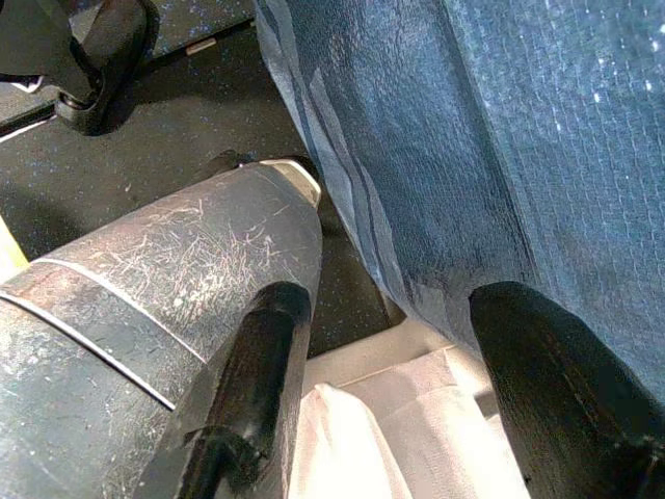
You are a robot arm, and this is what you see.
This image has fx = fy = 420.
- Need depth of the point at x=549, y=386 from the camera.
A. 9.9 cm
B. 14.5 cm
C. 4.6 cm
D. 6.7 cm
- D
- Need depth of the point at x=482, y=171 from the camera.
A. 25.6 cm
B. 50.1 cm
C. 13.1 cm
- C
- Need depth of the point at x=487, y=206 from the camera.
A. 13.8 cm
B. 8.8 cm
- A
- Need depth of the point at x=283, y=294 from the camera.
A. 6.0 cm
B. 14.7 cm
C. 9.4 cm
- C
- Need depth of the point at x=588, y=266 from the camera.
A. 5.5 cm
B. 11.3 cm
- B
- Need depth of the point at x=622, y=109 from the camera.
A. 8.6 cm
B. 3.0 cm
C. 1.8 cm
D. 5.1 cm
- A
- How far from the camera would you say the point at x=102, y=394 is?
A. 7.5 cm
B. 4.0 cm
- A
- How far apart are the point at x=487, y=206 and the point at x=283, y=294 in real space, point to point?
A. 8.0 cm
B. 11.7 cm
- A
